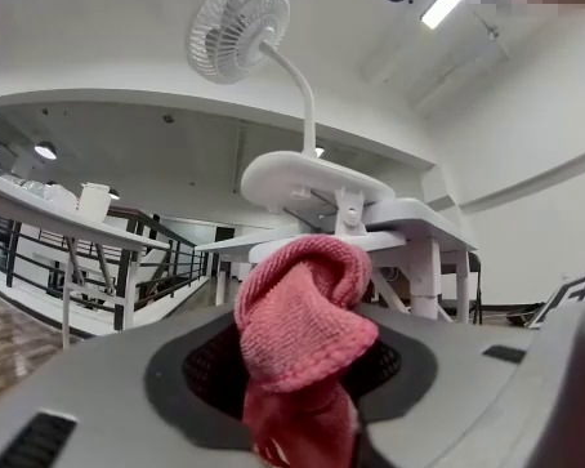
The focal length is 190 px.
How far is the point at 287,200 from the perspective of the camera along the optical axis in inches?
5.56

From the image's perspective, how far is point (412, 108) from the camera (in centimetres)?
243.1

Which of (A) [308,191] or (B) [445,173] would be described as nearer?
(A) [308,191]

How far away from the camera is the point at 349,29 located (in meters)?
1.527

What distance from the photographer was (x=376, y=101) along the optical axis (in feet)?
7.086

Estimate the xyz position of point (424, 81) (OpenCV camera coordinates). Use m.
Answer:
(2.020, -2.172, 2.009)

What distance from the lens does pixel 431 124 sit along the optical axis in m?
2.444

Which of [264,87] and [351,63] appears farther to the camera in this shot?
[351,63]

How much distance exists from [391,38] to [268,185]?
3068 mm

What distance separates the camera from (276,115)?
1.650 metres

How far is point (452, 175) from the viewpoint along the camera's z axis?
2204 mm

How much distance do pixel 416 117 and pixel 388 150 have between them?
1.133 metres

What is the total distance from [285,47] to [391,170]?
2.962 meters

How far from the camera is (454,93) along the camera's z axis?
192.4 centimetres

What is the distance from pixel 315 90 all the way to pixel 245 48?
224.0 cm

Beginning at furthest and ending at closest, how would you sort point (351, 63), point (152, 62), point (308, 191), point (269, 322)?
point (351, 63) > point (152, 62) > point (308, 191) > point (269, 322)

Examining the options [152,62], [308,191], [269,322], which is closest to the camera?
[269,322]

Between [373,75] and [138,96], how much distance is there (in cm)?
290.5

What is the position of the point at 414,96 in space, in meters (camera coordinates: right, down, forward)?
(1.980, -2.109, 2.302)

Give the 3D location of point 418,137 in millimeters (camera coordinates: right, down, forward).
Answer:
(1847, -1337, 2307)

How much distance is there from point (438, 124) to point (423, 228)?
348.4cm

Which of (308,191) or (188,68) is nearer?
(308,191)

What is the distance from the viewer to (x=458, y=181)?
213.9 cm
